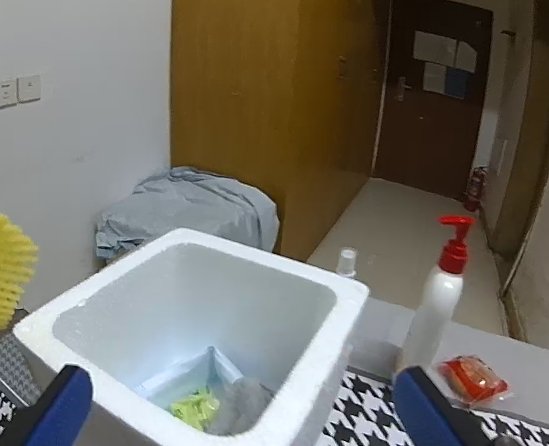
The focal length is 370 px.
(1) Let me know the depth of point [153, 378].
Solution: 27.7 cm
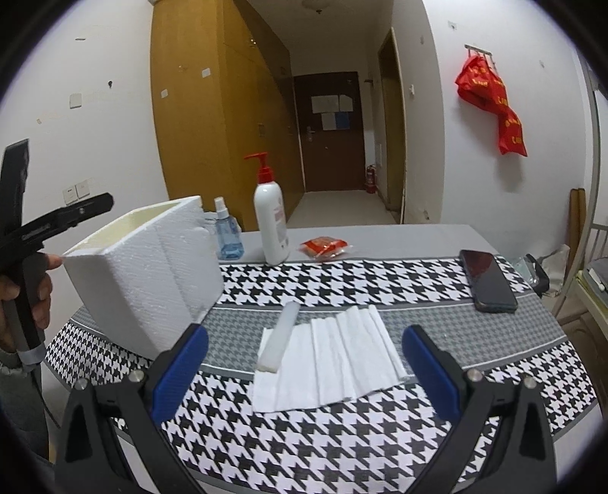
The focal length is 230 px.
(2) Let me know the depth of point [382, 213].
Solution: 272.5 cm
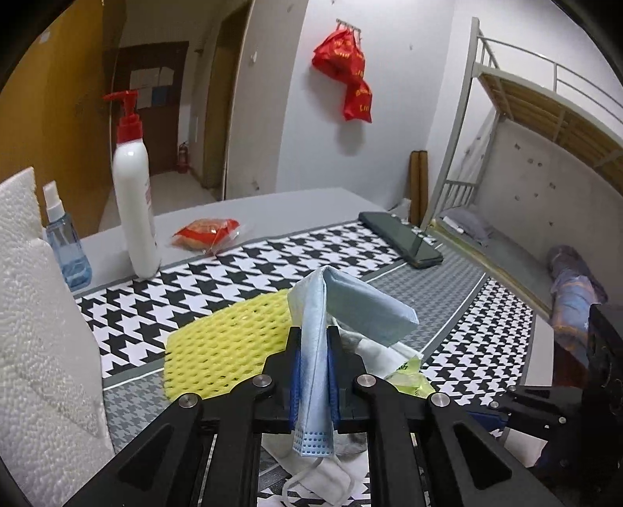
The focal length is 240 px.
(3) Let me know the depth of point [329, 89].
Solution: 116.6 cm
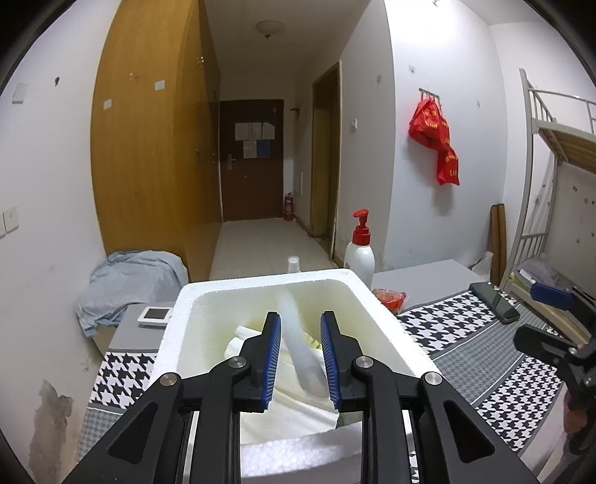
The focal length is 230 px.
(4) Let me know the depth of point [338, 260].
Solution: 227.2 cm
